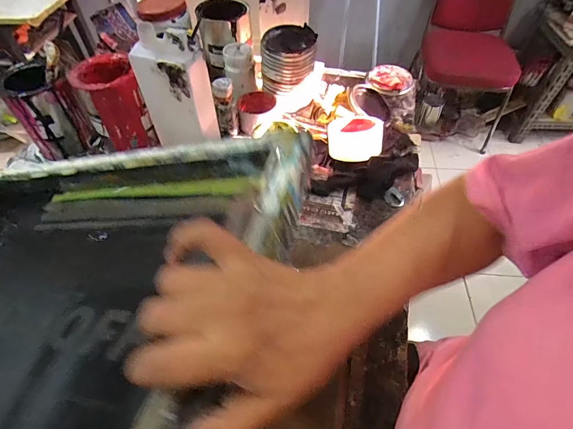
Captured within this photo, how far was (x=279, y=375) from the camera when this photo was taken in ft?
0.664

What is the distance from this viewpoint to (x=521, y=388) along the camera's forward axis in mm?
209

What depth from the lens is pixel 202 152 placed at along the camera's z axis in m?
0.402

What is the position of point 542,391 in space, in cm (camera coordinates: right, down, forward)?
(14.7, 10.2, 19.7)

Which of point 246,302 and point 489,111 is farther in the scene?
point 489,111

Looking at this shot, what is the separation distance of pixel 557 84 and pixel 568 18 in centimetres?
30.2

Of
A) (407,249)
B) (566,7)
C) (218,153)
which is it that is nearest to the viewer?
(407,249)

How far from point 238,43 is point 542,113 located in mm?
1871

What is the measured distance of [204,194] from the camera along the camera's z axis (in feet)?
1.375

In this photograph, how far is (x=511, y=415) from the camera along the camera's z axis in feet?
0.690

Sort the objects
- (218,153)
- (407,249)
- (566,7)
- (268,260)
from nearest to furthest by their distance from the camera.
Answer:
1. (268,260)
2. (407,249)
3. (218,153)
4. (566,7)

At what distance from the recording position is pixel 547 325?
207 millimetres

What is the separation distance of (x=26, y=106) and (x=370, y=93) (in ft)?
2.046

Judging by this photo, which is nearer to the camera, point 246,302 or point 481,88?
point 246,302

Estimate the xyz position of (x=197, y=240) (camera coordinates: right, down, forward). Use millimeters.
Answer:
(-59, 17, 226)

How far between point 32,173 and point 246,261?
474 millimetres

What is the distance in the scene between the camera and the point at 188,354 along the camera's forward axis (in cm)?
18.8

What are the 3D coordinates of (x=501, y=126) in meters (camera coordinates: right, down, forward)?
(1.205, -0.491, 1.922)

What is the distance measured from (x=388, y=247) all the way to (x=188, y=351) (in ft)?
0.563

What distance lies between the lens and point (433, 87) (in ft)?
5.757

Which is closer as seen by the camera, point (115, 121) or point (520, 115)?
point (115, 121)

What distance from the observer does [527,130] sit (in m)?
1.907

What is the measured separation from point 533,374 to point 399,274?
99 millimetres
